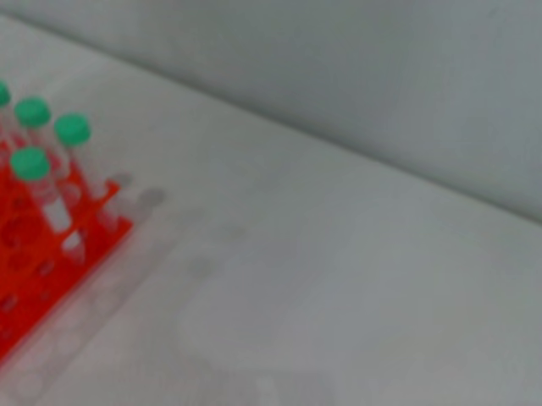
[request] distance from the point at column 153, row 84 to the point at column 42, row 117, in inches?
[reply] about 9.1 inches
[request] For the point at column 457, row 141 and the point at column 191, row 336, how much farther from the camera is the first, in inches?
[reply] about 3.5 inches
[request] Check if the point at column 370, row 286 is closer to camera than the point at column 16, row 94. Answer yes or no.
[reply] yes
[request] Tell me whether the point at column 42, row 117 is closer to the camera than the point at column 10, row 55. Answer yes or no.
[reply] yes
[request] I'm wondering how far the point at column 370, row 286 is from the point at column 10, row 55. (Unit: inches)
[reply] about 19.7 inches
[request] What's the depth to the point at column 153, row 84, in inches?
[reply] about 22.8 inches
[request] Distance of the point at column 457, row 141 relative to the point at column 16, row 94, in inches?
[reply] about 18.1 inches
